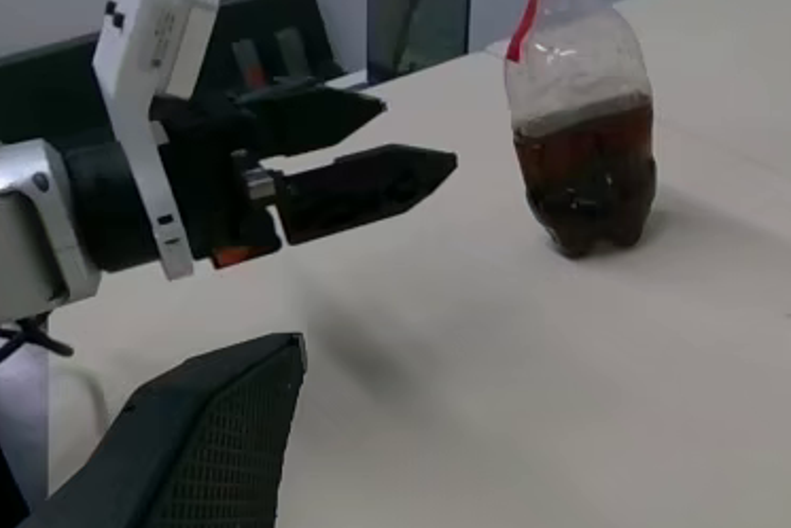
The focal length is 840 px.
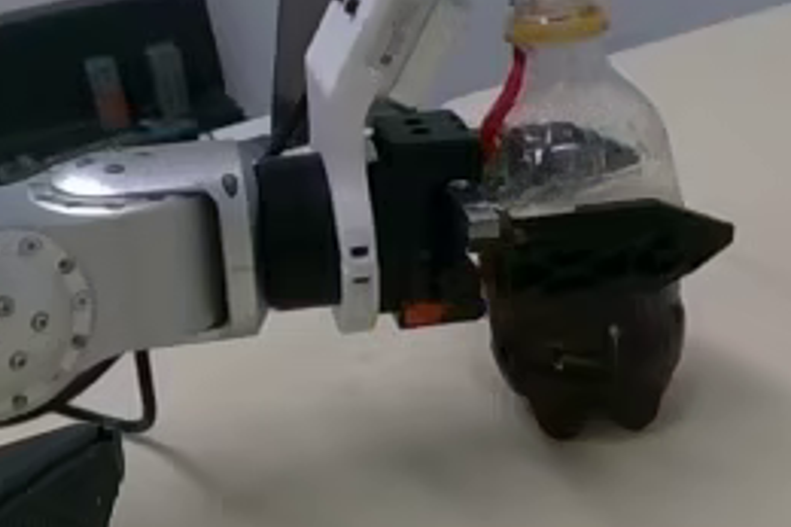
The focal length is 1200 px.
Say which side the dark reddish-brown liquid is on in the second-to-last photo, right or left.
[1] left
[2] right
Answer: 2
